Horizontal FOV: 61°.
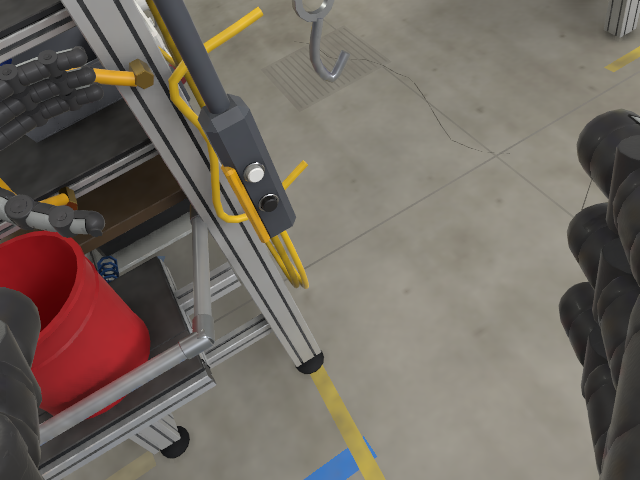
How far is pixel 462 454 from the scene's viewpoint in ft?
4.858

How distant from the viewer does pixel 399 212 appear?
205.4 cm

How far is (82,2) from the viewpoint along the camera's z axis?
0.781m

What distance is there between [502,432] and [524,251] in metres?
0.617

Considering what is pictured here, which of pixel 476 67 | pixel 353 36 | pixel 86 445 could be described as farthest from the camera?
pixel 353 36

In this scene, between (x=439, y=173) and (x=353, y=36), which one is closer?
(x=439, y=173)

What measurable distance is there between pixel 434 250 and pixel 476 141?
1.827ft

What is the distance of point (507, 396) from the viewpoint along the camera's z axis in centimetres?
154.5

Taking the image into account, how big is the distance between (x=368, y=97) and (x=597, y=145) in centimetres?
249.5

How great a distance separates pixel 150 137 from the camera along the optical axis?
95.7cm

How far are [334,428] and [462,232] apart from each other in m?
0.810

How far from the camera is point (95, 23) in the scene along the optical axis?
0.806m

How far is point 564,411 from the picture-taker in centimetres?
148.4

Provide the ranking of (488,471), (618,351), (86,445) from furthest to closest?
(488,471) > (86,445) > (618,351)

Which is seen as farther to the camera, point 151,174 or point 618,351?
point 151,174

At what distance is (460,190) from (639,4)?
1.133m

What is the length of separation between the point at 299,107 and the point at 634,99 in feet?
4.622

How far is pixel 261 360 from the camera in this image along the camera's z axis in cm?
181.1

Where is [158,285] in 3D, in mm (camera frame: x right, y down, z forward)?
(-354, 100, 1192)

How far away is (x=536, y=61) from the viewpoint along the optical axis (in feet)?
7.835

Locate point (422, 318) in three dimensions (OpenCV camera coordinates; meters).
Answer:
(0.331, 0.254, 1.760)

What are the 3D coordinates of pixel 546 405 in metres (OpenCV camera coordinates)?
(0.626, 0.457, 1.505)

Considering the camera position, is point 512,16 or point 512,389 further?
point 512,16
